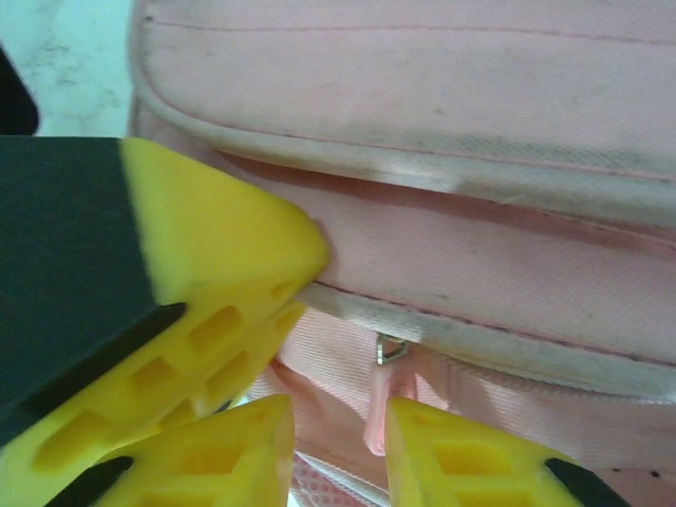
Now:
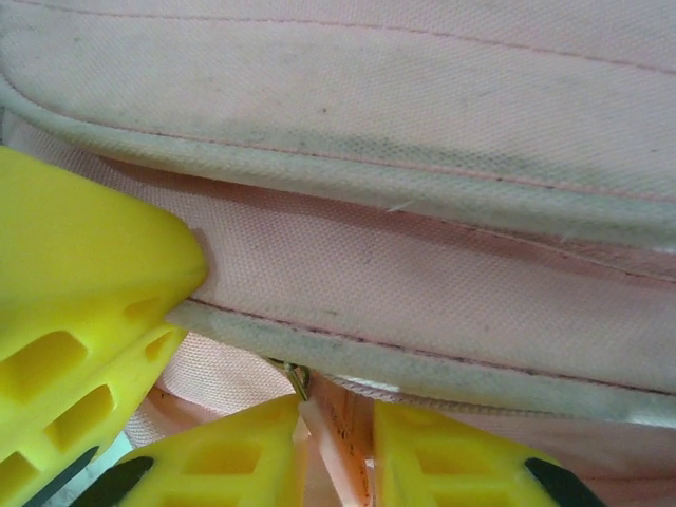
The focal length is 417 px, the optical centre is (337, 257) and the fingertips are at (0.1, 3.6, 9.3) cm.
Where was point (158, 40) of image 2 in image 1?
[280, 51]
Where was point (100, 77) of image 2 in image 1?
[232, 86]
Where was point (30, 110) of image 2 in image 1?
[175, 117]
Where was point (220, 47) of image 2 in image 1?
[336, 55]
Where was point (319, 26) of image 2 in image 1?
[428, 31]
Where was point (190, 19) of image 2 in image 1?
[308, 30]
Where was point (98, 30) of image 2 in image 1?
[227, 44]
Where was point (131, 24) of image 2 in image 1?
[255, 38]
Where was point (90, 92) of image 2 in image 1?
[224, 100]
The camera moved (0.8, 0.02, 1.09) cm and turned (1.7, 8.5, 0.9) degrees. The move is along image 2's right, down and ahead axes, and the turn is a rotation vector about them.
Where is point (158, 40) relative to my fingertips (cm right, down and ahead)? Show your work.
In image 1: (280, 51)
Lens distortion: small
With the camera's turn undone = (280, 51) rotated by (-1.7, -8.5, -0.9) degrees = (213, 61)
Parallax in x = 213 − 158 = 55 px
Pixels from centre = 213 − 337 = -124 px
Depth = (focal length × move right − pixels from centre × move ahead) / parallax = (417 × 0.8 − (-124) × 1.09) / 55 = (333.6 − (-135.16)) / 55 = 468.76 / 55 = 8.5 cm
Right of the camera = (x − centre x) × depth / focal length = (158 − 337) × 8.5 / 417 = -3.6 cm
Down from the camera = (y − centre y) × depth / focal length = (40 − 257) × 8.5 / 417 = -4.4 cm
Offset = (right, down, depth) − fingertips = (-3.6, -4.4, 8.5) − (0.1, 3.6, 9.3) = (-3.7, -8.0, -0.8) cm
If I closed now, would that point be between the fingertips? no
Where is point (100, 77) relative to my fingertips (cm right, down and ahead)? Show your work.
In image 1: (232, 86)
Lens distortion: small
With the camera's turn undone = (232, 86) rotated by (-1.7, -8.5, -0.9) degrees = (162, 94)
Parallax in x = 162 − 100 = 62 px
Pixels from centre = 162 − 337 = -175 px
Depth = (focal length × move right − pixels from centre × move ahead) / parallax = (417 × 0.8 − (-175) × 1.09) / 62 = (333.6 − (-190.75)) / 62 = 524.35 / 62 = 8.5 cm
Right of the camera = (x − centre x) × depth / focal length = (100 − 337) × 8.5 / 417 = -4.8 cm
Down from the camera = (y − centre y) × depth / focal length = (77 − 257) × 8.5 / 417 = -3.7 cm
Offset = (right, down, depth) − fingertips = (-4.8, -3.7, 8.5) − (0.1, 3.6, 9.3) = (-4.9, -7.3, -0.8) cm
If I closed now, would that point be between the fingertips? no
